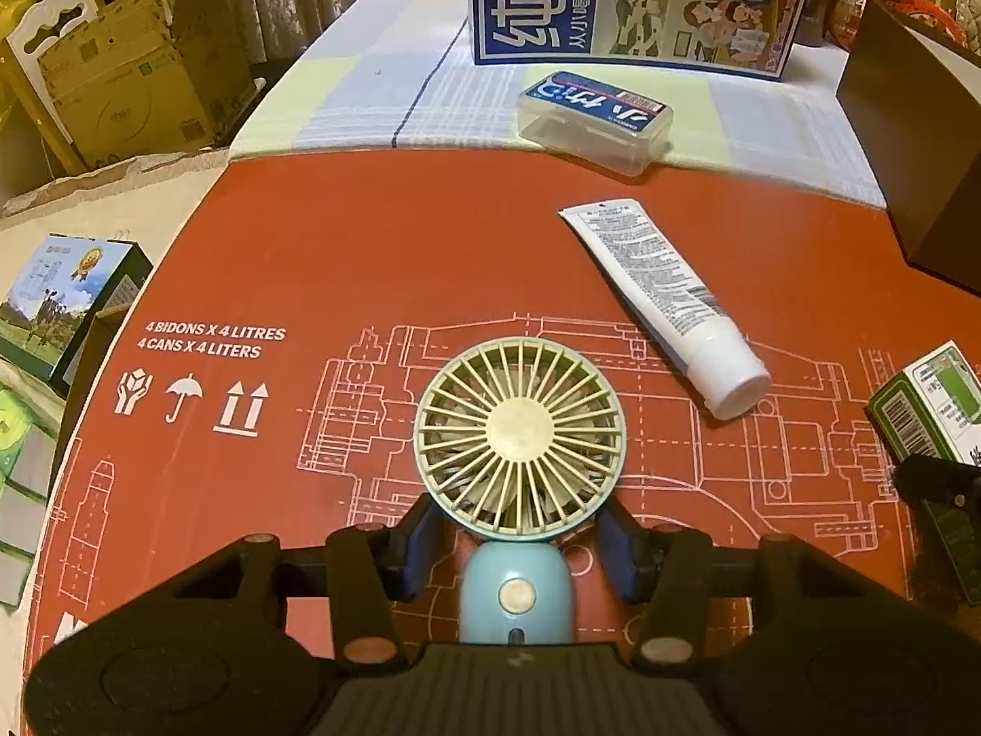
Operator: Where along the depth axis is the box at (709, 11), counting from the camera in millimetres? Reply in plain English.
Robot: 302 mm or so.
Operator: What is the Euclidean distance between the box at (709, 11) and the fan at (520, 424) in millimetres? Reply in plain English.
Robot: That's roughly 377 mm.
Operator: Let me know the depth of the white tube. Answer in millimetres. Reply in plain English.
Robot: I'd estimate 212 mm.
